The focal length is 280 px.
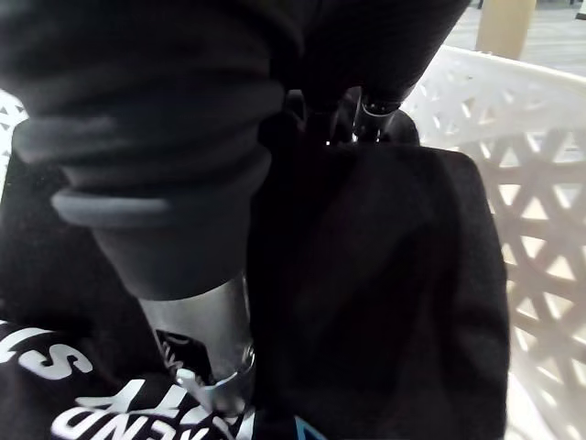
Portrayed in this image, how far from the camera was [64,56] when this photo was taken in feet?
0.10

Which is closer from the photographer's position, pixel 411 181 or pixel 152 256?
pixel 152 256

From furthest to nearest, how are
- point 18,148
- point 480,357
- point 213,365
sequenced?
point 480,357 → point 213,365 → point 18,148

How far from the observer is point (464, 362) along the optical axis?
0.09 meters

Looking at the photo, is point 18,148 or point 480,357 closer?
point 18,148

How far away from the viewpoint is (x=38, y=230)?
9.4 cm

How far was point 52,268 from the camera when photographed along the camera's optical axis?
0.09 metres

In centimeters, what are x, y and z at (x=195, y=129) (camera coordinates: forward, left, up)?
(4.0, 1.3, 1.5)

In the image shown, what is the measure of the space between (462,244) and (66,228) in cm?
13.5

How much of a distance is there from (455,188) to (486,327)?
47mm

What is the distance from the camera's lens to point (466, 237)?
3.66 inches

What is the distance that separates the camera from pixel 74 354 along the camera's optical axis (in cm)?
9.3

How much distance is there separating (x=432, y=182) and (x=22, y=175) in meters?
0.14

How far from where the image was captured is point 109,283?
9.5 cm

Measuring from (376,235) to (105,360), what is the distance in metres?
0.10

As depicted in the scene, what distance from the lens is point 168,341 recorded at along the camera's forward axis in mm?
62

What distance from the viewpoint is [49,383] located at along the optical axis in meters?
0.08

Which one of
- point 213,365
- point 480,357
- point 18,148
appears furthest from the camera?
point 480,357

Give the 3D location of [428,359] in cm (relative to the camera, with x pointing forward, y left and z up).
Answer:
(8.8, -4.6, -4.2)

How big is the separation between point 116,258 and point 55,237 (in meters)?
0.06

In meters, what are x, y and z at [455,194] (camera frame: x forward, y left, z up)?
(0.095, -0.059, 0.012)

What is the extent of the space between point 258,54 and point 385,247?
70mm

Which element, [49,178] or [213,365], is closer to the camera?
[213,365]
